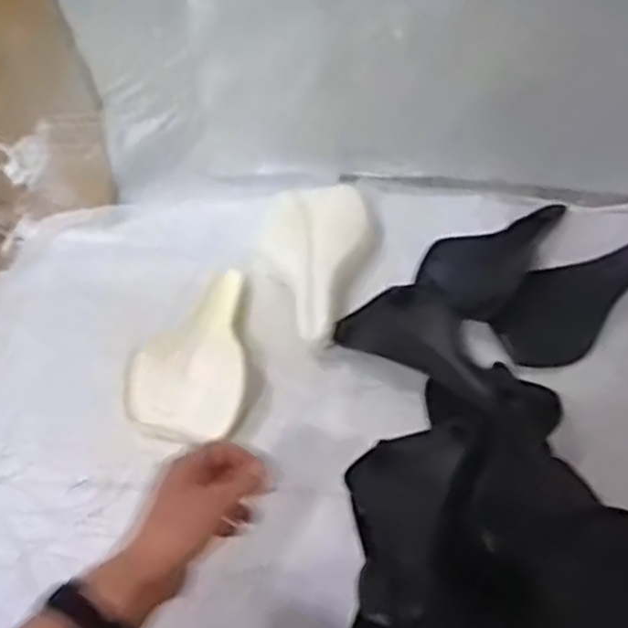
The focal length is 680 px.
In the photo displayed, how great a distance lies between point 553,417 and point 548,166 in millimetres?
305

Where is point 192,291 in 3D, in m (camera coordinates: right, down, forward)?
(-0.146, -0.027, 0.810)

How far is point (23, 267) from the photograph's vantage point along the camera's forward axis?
0.90 meters

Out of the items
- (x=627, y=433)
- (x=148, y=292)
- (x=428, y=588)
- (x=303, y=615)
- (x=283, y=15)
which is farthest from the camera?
(x=148, y=292)

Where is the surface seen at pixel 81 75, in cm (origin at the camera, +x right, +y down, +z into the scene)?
(-28.1, -28.7, 82.7)

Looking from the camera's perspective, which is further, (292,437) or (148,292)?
(148,292)

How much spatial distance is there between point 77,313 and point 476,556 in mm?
531

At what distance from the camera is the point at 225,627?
58.7 centimetres

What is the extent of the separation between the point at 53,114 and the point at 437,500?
0.67 metres

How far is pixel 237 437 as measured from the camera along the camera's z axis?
696 mm

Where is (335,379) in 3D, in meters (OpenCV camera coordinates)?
(0.023, 0.072, 0.742)

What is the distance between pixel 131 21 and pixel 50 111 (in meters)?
0.19

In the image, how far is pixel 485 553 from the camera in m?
0.53

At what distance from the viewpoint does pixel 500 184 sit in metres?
0.88

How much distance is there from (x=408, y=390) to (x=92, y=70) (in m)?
0.52

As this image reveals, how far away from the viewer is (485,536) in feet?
1.77

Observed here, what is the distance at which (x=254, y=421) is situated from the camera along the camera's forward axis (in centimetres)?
71.4

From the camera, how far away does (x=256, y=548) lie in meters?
0.62

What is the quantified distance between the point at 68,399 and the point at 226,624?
307 mm

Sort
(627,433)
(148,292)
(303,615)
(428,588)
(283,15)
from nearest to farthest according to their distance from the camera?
(428,588) → (303,615) → (627,433) → (283,15) → (148,292)

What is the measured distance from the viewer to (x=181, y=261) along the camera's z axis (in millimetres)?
837

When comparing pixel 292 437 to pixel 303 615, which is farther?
pixel 292 437

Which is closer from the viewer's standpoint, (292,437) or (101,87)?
(292,437)
